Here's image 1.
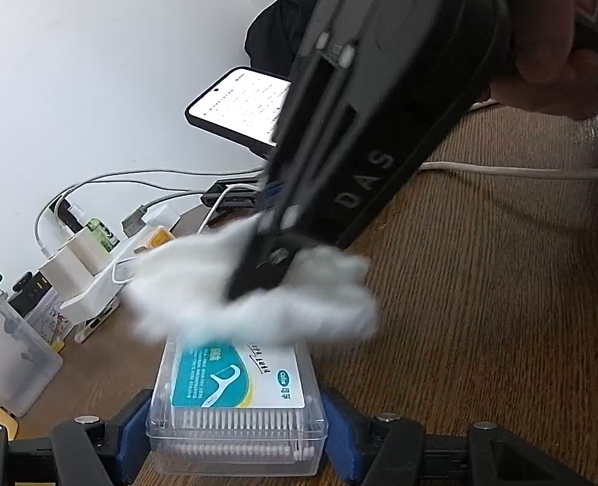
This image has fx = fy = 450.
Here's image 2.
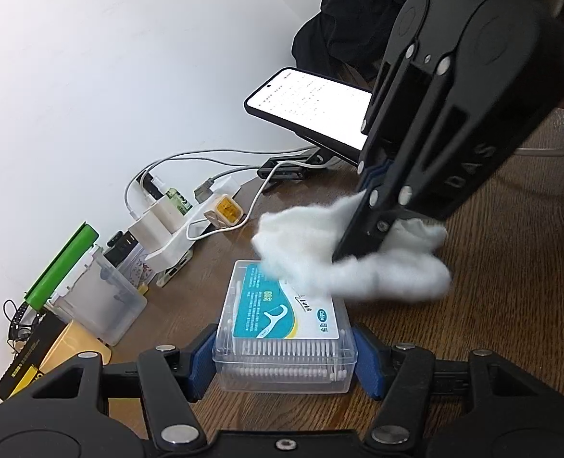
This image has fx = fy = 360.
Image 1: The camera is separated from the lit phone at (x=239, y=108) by 13 inches.
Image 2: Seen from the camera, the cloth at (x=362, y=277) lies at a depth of 6 inches.
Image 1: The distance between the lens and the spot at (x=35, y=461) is 3 inches.
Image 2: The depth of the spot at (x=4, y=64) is 21 inches.
